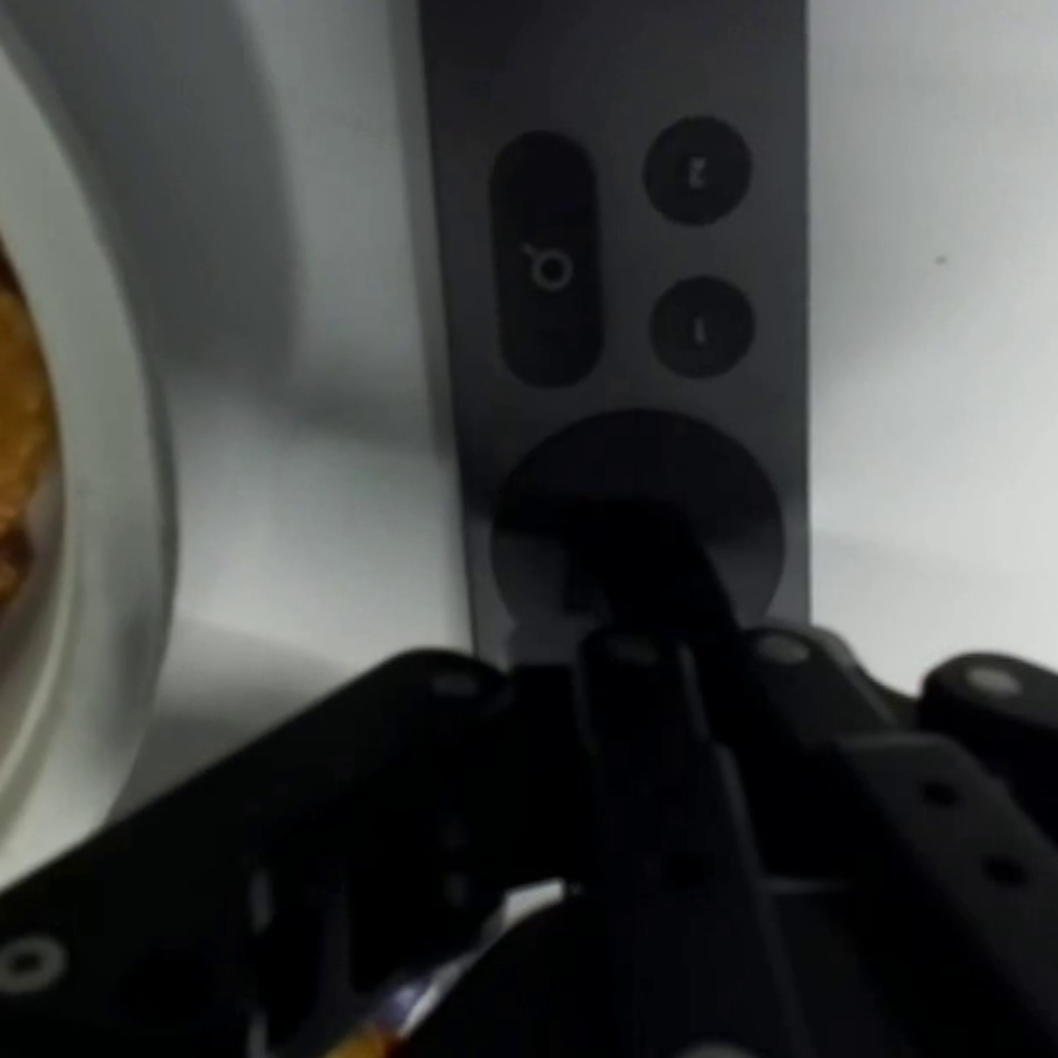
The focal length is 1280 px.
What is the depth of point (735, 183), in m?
0.156
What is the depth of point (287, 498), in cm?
18.3
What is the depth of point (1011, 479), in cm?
17.5
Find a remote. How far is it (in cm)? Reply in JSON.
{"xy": [618, 32], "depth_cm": 15.2}
